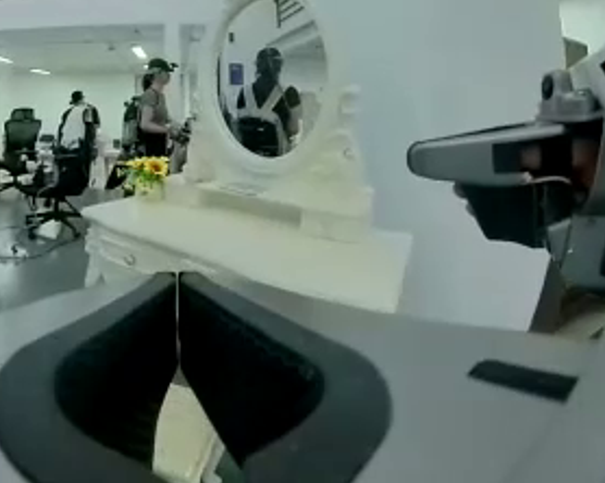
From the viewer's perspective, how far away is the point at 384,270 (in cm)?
83.7

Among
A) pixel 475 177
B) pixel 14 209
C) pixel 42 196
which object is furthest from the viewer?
pixel 14 209

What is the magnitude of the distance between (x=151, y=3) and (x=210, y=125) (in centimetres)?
381.0

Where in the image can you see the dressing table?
(240, 244)

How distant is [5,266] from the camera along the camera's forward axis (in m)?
1.767

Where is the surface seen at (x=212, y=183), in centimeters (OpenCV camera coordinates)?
(-31.0, -19.4, 113.6)

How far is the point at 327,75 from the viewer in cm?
94.4

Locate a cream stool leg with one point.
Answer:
[183,447]

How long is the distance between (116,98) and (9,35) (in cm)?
258.7

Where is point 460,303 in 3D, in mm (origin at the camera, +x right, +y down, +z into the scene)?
(516, 218, 1173)

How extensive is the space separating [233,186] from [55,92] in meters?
6.507

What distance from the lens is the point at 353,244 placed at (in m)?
0.977

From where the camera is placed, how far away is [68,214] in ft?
8.314

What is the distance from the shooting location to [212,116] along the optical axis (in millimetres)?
1131

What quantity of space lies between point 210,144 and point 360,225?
61.1 centimetres

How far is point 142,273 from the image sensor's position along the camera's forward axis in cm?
93.4

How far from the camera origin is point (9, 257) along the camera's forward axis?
1866 millimetres

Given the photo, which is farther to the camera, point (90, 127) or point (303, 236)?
point (90, 127)

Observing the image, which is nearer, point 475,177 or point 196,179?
point 475,177
